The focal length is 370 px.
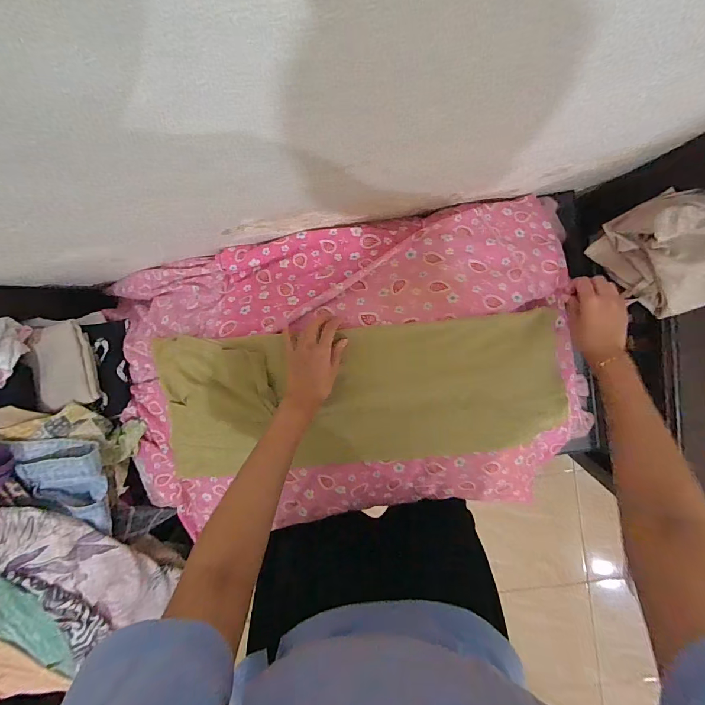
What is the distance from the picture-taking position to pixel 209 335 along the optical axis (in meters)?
0.60

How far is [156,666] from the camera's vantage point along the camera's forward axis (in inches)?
10.13

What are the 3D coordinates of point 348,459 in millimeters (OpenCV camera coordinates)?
(-6, 176, 613)

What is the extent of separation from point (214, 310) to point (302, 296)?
15.9 cm

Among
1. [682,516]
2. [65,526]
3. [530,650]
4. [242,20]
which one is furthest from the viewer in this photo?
[530,650]

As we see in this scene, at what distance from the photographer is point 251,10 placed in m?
0.15

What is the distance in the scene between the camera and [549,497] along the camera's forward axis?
1145mm

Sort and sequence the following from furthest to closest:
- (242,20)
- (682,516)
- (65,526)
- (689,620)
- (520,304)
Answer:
1. (65,526)
2. (520,304)
3. (682,516)
4. (689,620)
5. (242,20)

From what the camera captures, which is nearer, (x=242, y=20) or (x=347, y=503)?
(x=242, y=20)

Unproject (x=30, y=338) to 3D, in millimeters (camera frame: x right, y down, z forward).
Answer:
(-510, -23, 606)

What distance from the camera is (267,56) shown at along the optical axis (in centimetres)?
17.8

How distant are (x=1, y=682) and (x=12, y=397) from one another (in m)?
0.54

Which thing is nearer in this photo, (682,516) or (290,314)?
(682,516)

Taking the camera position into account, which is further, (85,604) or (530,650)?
(530,650)

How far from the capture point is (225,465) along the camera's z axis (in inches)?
23.60

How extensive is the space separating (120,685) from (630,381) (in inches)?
21.46

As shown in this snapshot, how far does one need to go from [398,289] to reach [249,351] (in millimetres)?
238

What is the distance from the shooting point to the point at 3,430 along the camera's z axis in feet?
1.86

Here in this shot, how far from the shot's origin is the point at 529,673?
3.432ft

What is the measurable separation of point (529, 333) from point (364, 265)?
0.27 metres

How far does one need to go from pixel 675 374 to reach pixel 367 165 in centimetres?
56.6

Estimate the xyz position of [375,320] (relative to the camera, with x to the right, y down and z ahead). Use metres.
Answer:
(0.035, -0.048, 0.550)

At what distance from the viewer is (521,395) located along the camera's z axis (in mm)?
565
